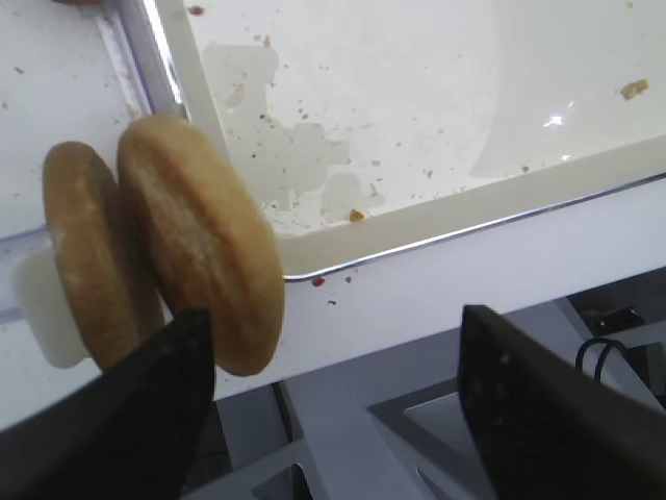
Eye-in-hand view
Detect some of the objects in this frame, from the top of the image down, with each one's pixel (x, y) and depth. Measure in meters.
1. white tray: [66, 74], 0.194 m
2. white tray: [362, 131], 0.219 m
3. brown bread slice: [209, 246], 0.140 m
4. brown bread slice: [112, 299], 0.131 m

